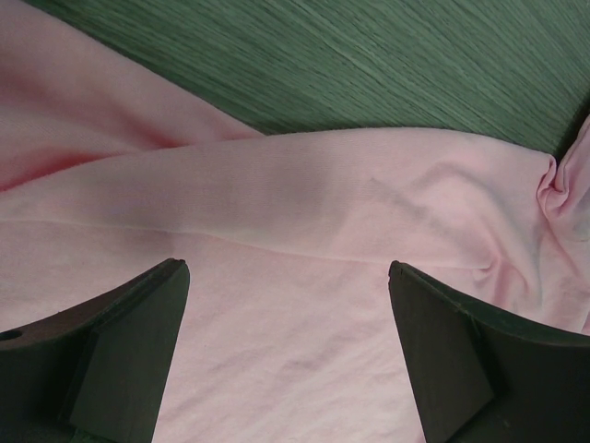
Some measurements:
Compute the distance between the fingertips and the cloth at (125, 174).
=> approx 7.2 centimetres
